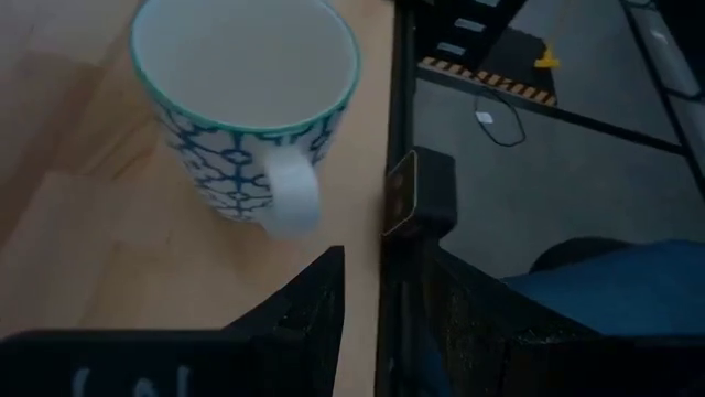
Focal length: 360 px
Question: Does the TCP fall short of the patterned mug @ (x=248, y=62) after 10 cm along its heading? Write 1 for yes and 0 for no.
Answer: 0

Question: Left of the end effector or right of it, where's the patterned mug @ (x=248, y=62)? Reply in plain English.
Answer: To reach the patterned mug @ (x=248, y=62), the hand has to go left.

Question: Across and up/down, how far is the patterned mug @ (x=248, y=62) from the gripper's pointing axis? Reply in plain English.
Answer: To center the patterned mug @ (x=248, y=62) on the tool axis, the gripper moves 5.3 cm to the left and 5.9 cm up.

